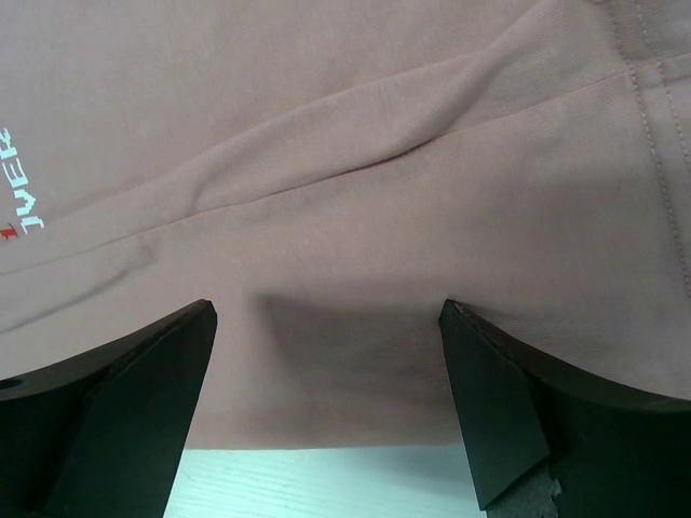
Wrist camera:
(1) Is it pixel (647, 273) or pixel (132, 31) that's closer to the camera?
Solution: Pixel (647, 273)
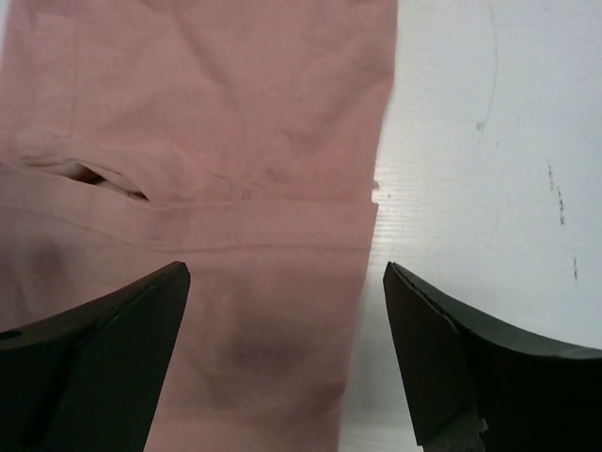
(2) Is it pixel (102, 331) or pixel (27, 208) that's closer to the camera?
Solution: Pixel (102, 331)
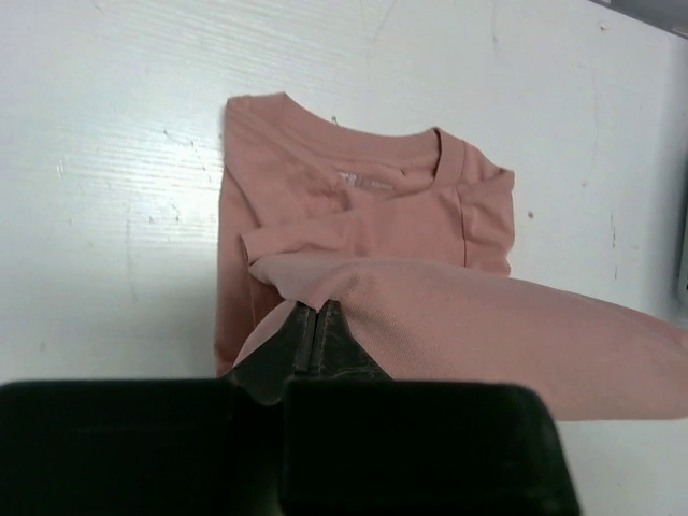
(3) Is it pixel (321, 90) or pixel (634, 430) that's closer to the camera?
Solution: Pixel (321, 90)
